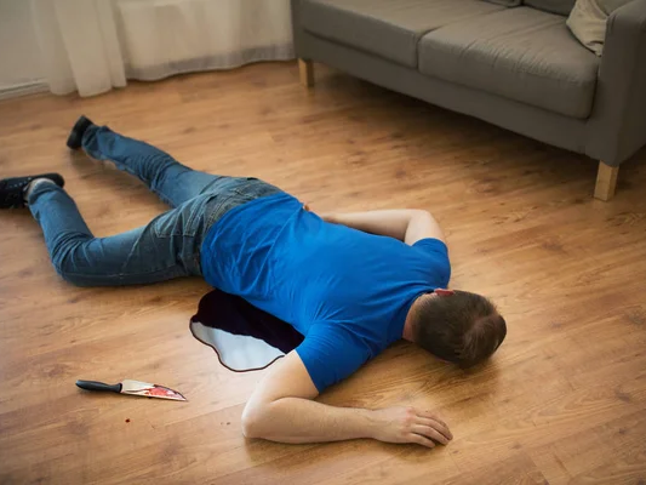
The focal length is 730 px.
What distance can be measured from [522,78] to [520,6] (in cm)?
62

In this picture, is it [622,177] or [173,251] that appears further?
[622,177]

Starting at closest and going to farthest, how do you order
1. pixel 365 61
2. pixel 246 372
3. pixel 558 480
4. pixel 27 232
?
pixel 558 480 → pixel 246 372 → pixel 27 232 → pixel 365 61

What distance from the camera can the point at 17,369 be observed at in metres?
1.94

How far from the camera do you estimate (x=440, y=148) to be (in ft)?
9.39

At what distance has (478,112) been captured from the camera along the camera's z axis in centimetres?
266

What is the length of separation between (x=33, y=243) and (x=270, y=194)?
859mm

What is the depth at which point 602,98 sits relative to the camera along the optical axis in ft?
7.55

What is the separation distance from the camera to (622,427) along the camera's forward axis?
171 centimetres

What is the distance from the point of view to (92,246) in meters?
2.16

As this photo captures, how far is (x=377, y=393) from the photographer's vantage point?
183 cm

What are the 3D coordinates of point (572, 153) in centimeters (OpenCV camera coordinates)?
(96, -34, 280)

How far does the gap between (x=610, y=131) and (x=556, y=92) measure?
21 centimetres

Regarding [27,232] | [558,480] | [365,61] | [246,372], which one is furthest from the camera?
[365,61]

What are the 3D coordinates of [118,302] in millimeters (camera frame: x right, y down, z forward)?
(-601, 176, 2151)

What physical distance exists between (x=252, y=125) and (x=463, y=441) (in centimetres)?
179

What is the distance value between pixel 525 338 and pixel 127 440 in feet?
3.47

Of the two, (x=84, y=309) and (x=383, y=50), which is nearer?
(x=84, y=309)

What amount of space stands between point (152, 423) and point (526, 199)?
4.87 feet

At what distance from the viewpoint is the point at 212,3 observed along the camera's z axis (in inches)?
135

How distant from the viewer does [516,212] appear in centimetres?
247

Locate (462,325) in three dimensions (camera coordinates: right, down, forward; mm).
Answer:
(323, 193, 1689)

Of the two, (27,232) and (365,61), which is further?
(365,61)
